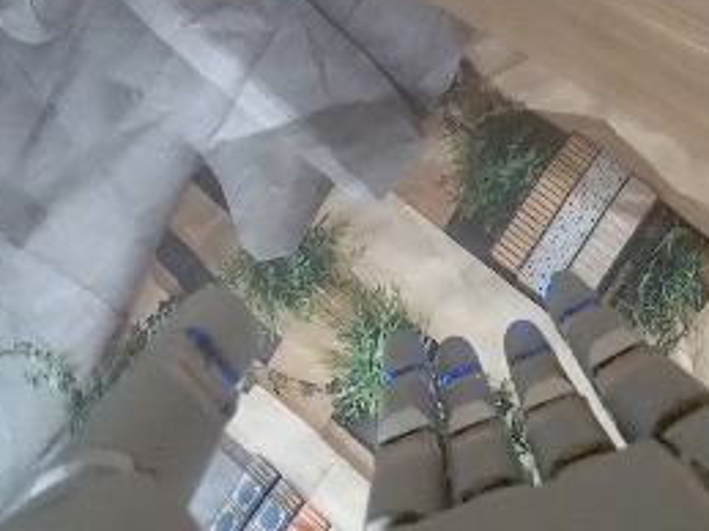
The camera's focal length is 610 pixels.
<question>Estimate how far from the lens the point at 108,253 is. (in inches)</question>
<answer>The point at 108,253 sits about 27.5 inches away.</answer>
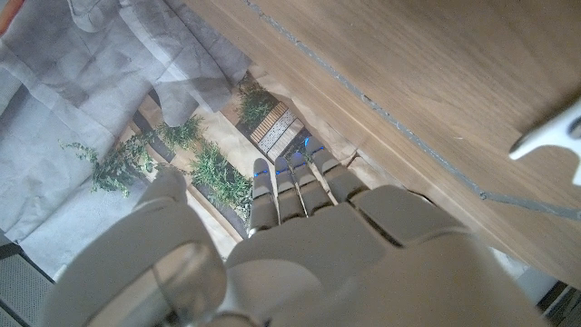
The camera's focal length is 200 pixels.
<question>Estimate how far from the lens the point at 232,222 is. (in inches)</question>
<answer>The point at 232,222 sits about 21.1 inches away.</answer>
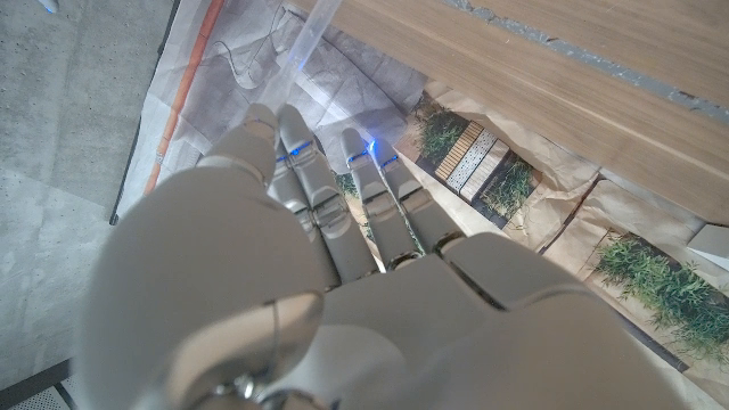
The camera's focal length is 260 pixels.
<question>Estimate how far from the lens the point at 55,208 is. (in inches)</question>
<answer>The point at 55,208 sits about 31.0 inches away.</answer>
